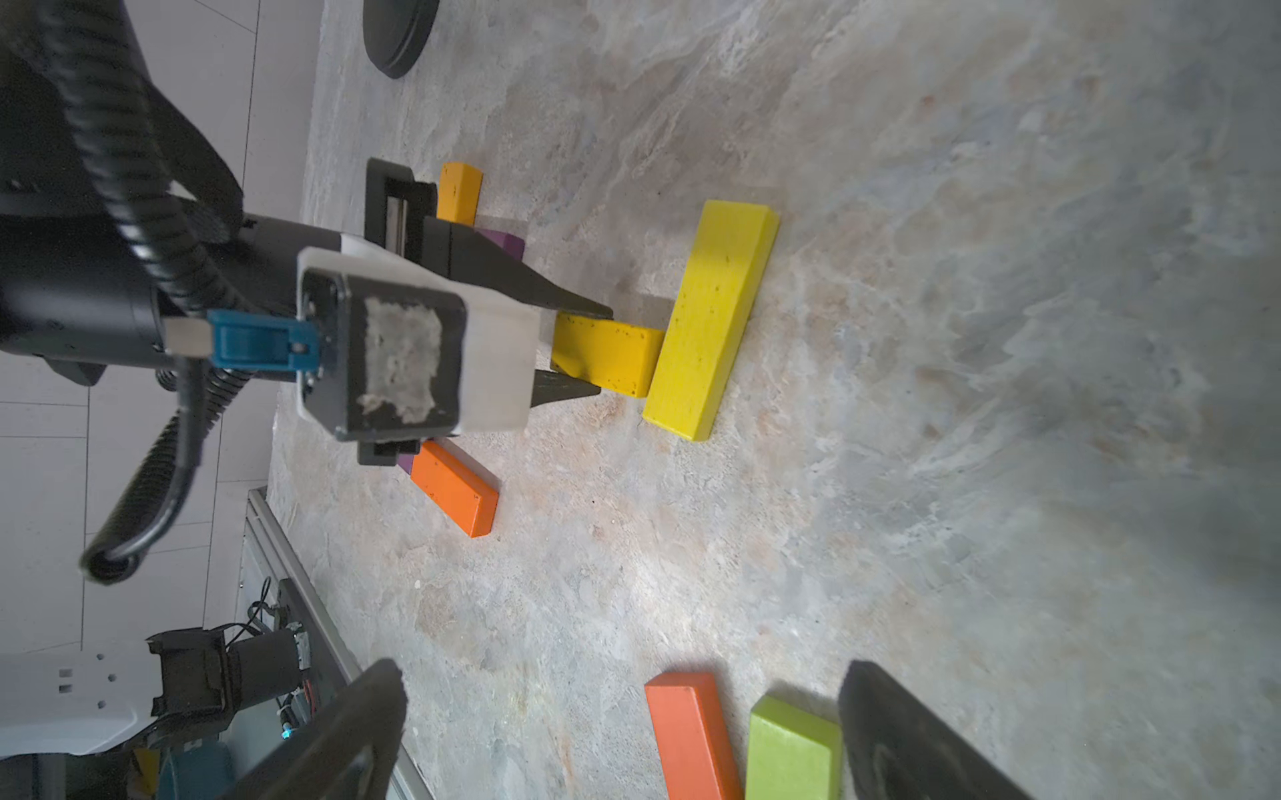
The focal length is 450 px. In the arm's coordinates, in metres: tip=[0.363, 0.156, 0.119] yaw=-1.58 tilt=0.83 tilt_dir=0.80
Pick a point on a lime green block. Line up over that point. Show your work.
Lime green block: pixel (794, 740)
Spot straight below the gripper: (791, 577)
Offset right in the picture ≈ 0.003 m
Offset up in the picture ≈ -0.051 m
Picture right, in the arm's axes = (cos(yaw), sin(yaw)) = (cos(-1.58), sin(-1.58)) = (-0.009, -1.000)
Picture up, in the arm's axes = (-sin(yaw), cos(yaw)) = (1.000, -0.009)
Move = offset right * picture right + offset up * picture up = 0.003 * (-0.009, -1.000) + (-0.051) * (1.000, -0.009) = (-0.051, -0.003) m
New position = tip + move = (0.363, 0.156) + (-0.051, -0.003) = (0.312, 0.153) m
Distance to move = sqrt((-0.051)^2 + (-0.003)^2) = 0.051 m
Lined up already (within 0.02 m)? 0.051 >= 0.02, so no
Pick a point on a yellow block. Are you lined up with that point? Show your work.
Yellow block: pixel (736, 226)
Spot straight below the gripper: (791, 577)
Offset right in the picture ≈ -0.013 m
Offset up in the picture ≈ 0.132 m
Picture right, in the arm's axes = (cos(yaw), sin(yaw)) = (cos(-1.58), sin(-1.58)) = (-0.009, -1.000)
Picture up, in the arm's axes = (-sin(yaw), cos(yaw)) = (1.000, -0.009)
Move = offset right * picture right + offset up * picture up = -0.013 * (-0.009, -1.000) + 0.132 * (1.000, -0.009) = (0.132, 0.012) m
New position = tip + move = (0.363, 0.156) + (0.132, 0.012) = (0.495, 0.168) m
Distance to move = sqrt(0.132^2 + 0.012^2) = 0.133 m
Lined up (within 0.02 m)? 0.133 >= 0.02, so no
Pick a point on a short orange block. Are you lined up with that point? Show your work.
Short orange block: pixel (691, 735)
Spot straight below the gripper: (791, 577)
Offset right in the picture ≈ -0.039 m
Offset up in the picture ≈ -0.064 m
Picture right, in the arm's axes = (cos(yaw), sin(yaw)) = (cos(-1.58), sin(-1.58)) = (-0.009, -1.000)
Picture up, in the arm's axes = (-sin(yaw), cos(yaw)) = (1.000, -0.009)
Move = offset right * picture right + offset up * picture up = -0.039 * (-0.009, -1.000) + (-0.064) * (1.000, -0.009) = (-0.064, 0.040) m
New position = tip + move = (0.363, 0.156) + (-0.064, 0.040) = (0.299, 0.196) m
Distance to move = sqrt((-0.064)^2 + 0.040^2) = 0.075 m
Lined up (within 0.02 m)? 0.075 >= 0.02, so no
